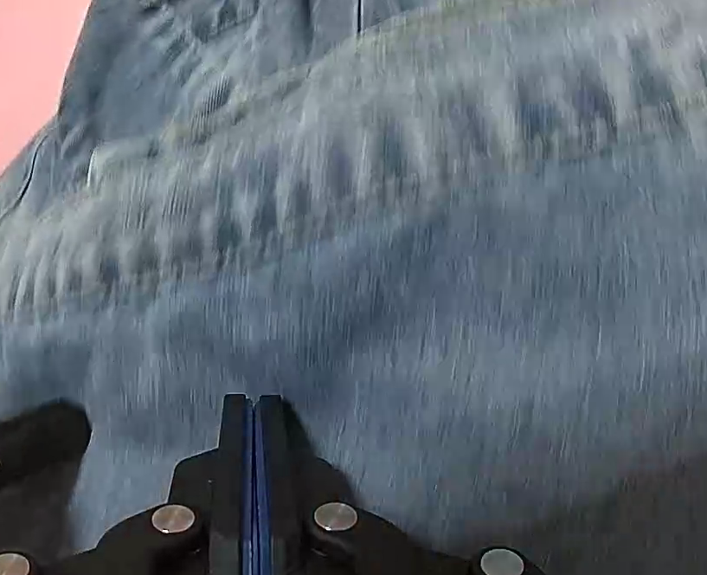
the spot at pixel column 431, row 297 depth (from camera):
10.6 cm
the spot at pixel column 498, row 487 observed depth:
9.3 cm
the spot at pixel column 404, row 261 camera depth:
10.8 cm
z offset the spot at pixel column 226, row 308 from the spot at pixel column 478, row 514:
2.7 cm
